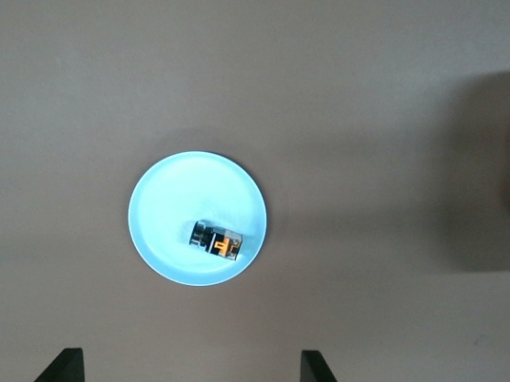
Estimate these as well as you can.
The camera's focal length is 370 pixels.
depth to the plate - 50.1 centimeters
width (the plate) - 18.6 centimeters
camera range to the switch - 47.5 centimeters
